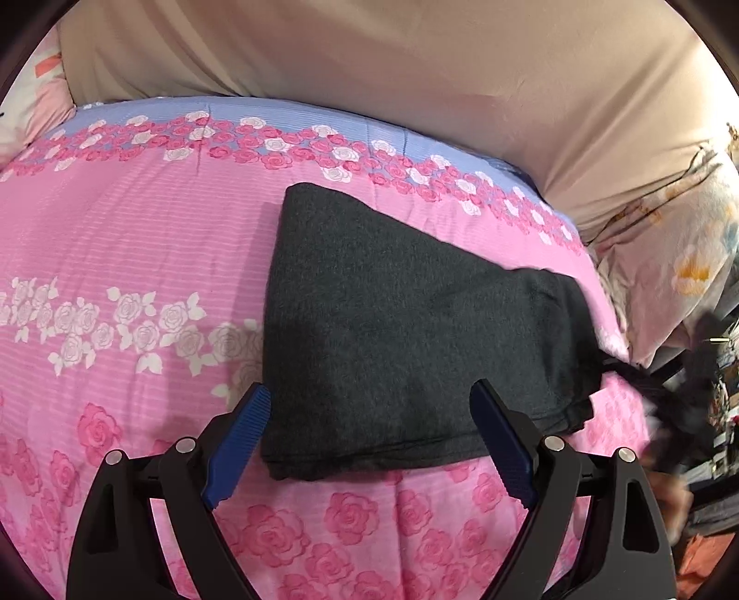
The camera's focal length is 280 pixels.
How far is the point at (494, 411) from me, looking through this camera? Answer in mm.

89

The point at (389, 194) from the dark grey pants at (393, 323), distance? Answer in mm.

192

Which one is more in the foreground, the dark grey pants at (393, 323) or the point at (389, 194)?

dark grey pants at (393, 323)

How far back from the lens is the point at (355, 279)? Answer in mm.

188

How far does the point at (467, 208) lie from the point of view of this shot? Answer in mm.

367

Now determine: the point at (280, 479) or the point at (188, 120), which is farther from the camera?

point at (188, 120)

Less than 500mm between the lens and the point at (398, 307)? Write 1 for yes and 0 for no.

1

